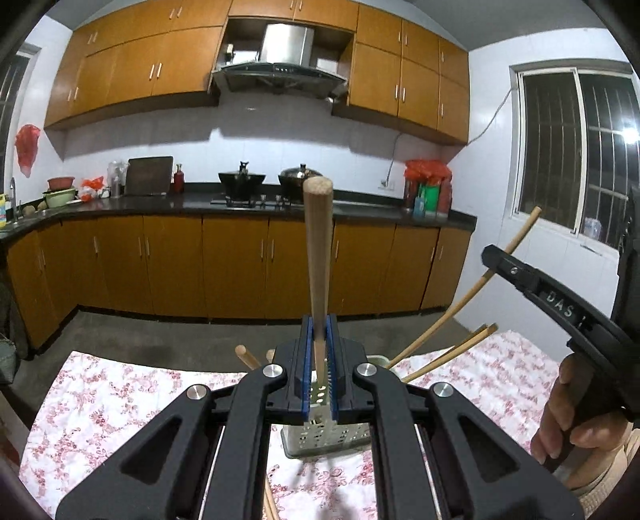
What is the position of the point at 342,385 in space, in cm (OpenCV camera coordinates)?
(0.7, 4.0, 7.2)

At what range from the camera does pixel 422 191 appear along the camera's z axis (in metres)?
1.951

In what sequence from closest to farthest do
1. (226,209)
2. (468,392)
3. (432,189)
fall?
1. (468,392)
2. (226,209)
3. (432,189)

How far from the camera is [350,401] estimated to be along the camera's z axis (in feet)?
0.216

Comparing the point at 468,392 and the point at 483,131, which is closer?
the point at 468,392

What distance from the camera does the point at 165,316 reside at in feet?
4.771

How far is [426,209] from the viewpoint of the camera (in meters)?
1.956

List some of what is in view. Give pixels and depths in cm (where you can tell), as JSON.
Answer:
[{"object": "red-flowered white cloth", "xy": [120, 400]}, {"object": "upright wooden chopstick", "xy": [318, 248]}, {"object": "pale green perforated utensil holder", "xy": [320, 434], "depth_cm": 24.8}]

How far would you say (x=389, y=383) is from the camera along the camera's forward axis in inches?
2.71

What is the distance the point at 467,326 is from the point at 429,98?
1859 millimetres

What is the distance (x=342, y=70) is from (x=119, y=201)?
6.195 ft

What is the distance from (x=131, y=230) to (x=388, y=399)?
62.43 inches

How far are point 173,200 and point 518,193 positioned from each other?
2.420 m

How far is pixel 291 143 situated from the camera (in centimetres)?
174.5

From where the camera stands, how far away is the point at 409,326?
1.740 m

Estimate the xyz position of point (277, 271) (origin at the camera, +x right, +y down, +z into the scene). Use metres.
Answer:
(-0.252, 0.066, 1.461)

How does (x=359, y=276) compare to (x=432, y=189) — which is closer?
(x=359, y=276)

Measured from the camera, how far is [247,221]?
132.0 centimetres
